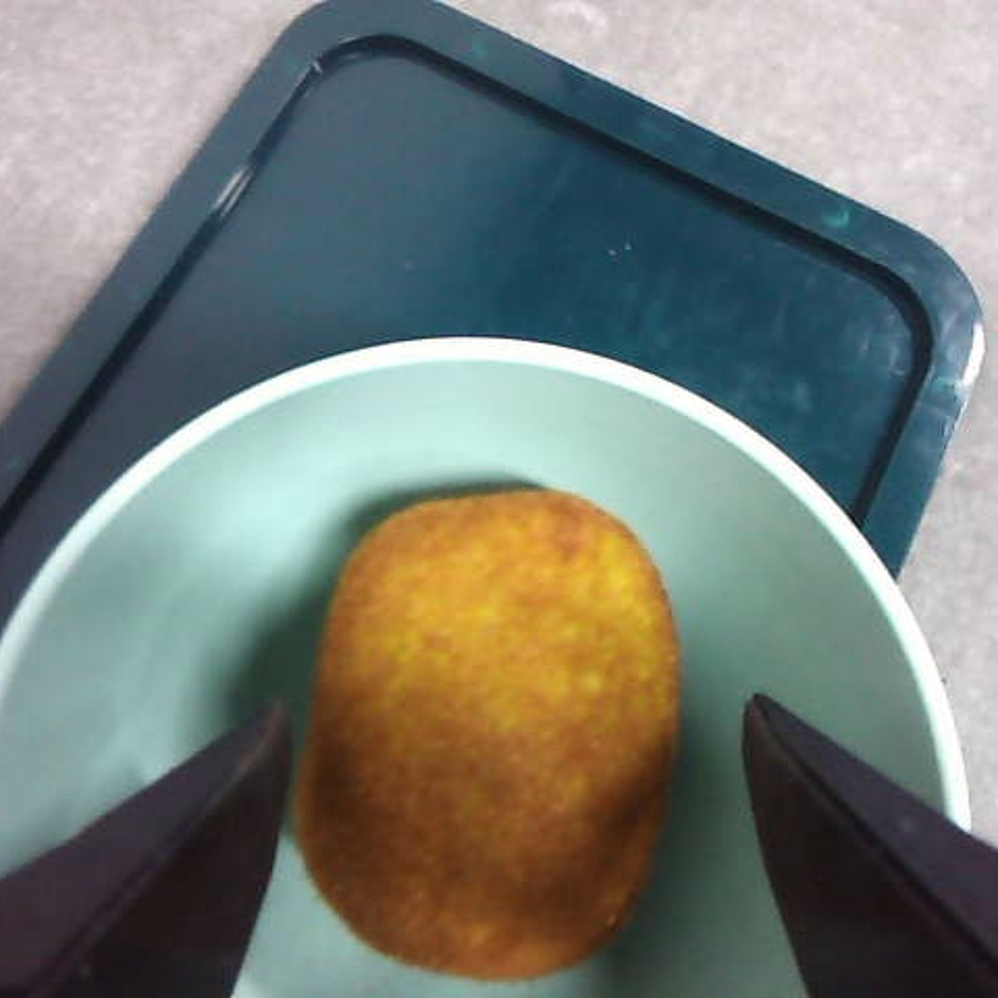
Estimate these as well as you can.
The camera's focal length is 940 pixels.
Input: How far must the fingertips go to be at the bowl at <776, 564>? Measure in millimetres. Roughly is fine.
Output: 43 mm
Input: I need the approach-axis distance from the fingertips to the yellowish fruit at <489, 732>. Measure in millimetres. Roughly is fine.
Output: 6 mm
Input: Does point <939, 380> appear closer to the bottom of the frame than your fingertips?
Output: no
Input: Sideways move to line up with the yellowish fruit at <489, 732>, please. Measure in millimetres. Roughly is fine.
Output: left by 5 mm
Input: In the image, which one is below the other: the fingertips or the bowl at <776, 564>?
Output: the fingertips
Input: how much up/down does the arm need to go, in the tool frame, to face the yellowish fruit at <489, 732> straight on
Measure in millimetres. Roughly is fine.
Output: down by 5 mm
